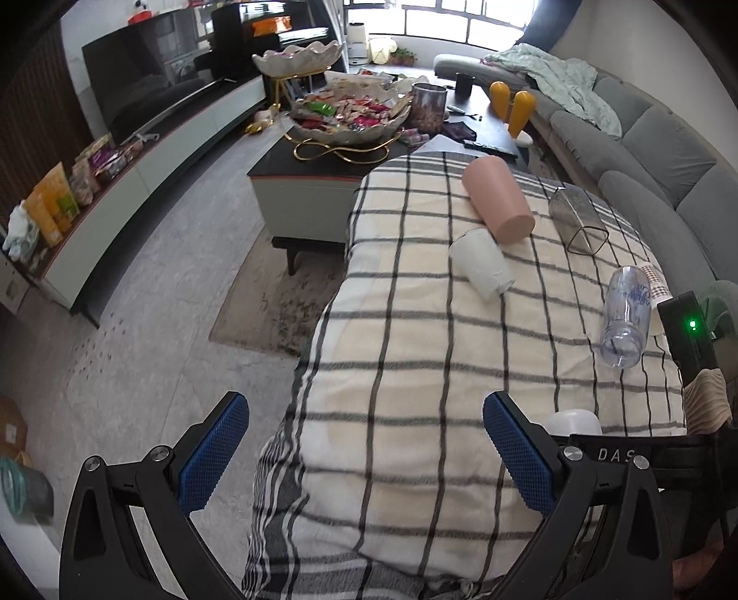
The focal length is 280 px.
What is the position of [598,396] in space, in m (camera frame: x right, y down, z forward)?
(0.253, 0.090, 0.221)

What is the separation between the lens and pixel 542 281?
0.30 metres

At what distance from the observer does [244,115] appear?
1.49 meters

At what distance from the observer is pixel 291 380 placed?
735 millimetres

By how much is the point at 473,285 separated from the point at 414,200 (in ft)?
0.50

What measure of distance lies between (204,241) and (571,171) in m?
1.81

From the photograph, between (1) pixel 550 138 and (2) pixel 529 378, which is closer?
(2) pixel 529 378

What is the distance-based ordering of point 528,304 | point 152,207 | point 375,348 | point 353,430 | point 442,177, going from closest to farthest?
point 353,430 → point 375,348 → point 528,304 → point 442,177 → point 152,207

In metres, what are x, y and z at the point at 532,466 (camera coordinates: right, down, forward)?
(0.051, 0.046, 0.066)

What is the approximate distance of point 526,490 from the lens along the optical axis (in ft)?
0.22

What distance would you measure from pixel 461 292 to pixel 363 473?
7.93 inches

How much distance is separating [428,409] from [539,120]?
2.08m

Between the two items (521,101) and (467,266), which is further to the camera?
(521,101)

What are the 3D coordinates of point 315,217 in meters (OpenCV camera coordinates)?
(-0.122, -0.235, 0.656)

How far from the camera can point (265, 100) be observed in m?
1.65

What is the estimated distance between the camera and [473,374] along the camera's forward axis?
0.795 ft

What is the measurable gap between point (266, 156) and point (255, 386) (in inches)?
24.22

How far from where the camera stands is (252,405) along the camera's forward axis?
69.7cm

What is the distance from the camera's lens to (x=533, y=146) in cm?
152.1

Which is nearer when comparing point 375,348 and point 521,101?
point 375,348

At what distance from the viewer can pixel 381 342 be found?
0.26 m

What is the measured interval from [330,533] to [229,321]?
0.78 m

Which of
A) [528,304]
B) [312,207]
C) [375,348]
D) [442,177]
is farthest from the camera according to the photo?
[312,207]
